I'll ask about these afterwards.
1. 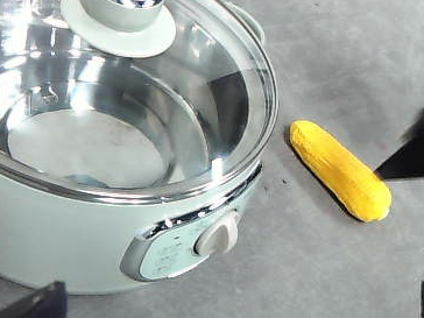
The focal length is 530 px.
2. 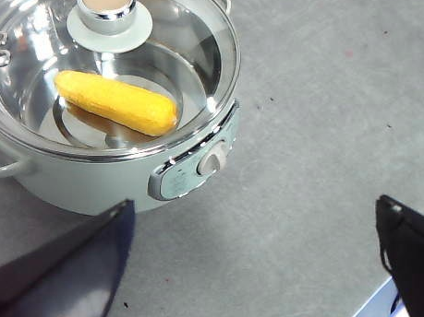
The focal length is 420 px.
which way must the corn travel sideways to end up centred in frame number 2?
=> Right
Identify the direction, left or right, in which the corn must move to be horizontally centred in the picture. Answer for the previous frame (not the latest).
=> Left
